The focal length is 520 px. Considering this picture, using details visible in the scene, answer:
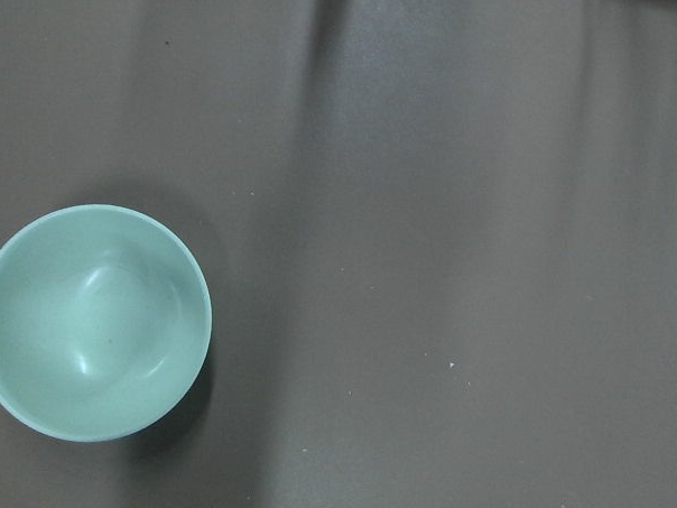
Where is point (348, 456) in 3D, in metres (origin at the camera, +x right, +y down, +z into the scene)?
(0.006, 0.138, 0.352)

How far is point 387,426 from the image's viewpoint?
0.35 metres

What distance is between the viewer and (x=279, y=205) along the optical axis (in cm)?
36.8

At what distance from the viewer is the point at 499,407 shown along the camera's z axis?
14.13 inches

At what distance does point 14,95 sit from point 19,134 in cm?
2.8

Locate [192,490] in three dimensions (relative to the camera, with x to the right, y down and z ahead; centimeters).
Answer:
(-9.7, 15.8, 34.6)

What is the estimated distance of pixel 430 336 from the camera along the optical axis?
14.27 inches

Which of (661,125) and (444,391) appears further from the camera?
(661,125)

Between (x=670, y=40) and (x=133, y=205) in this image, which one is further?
(x=670, y=40)

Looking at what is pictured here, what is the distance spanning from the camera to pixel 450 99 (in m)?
0.38

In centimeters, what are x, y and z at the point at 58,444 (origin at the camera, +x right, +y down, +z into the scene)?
(-18.6, 12.7, 34.6)

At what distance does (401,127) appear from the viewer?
377 millimetres

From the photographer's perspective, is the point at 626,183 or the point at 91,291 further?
the point at 626,183

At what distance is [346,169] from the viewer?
37.3cm

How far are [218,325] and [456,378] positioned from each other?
0.17 m

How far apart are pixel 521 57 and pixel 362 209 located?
6.56 inches

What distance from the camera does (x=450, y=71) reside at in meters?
0.38

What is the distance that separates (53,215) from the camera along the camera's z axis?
0.30 metres

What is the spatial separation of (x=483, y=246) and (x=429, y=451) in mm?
148

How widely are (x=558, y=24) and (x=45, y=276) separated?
40.5 cm

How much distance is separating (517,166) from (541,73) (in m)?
0.07
